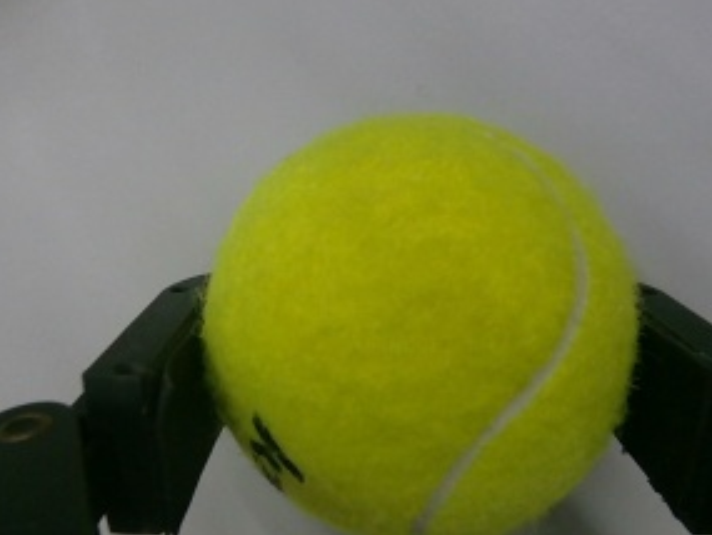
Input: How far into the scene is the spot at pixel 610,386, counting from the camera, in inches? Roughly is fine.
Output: 3
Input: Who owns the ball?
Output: Can't tell from the photo.
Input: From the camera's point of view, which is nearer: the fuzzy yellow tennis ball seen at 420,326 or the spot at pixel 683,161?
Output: fuzzy yellow tennis ball seen at 420,326
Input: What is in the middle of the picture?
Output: It is a yellow tennis ball held between two black gripper fingers.
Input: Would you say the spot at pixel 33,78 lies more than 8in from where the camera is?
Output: no
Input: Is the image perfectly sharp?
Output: No, the image looks a little soft and grainy.
